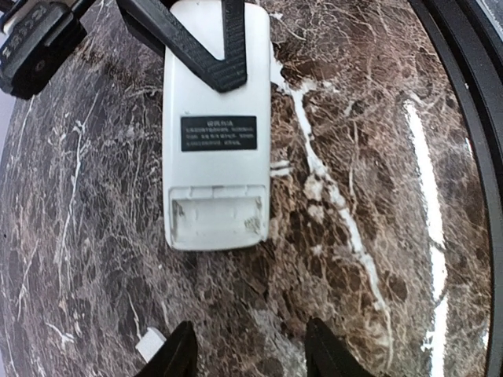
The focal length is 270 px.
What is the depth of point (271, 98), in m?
0.168
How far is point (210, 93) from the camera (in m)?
0.121
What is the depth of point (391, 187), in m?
0.129
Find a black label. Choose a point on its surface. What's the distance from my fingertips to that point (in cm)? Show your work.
Where the fingertips would meet: at (251, 332), depth ≈ 9.2 cm
Black label: at (203, 133), depth ≈ 12.3 cm
Ahead = object depth - fingertip depth = 12.3 - 9.2 = 3.1 cm
Right of the fingertips ≈ -2.2 cm
Down from the fingertips ≈ -8.0 cm
Total distance = √(ahead² + right² + down²) = √(3.1² + (-2.2)² + (-8.0)²) = 8.9 cm
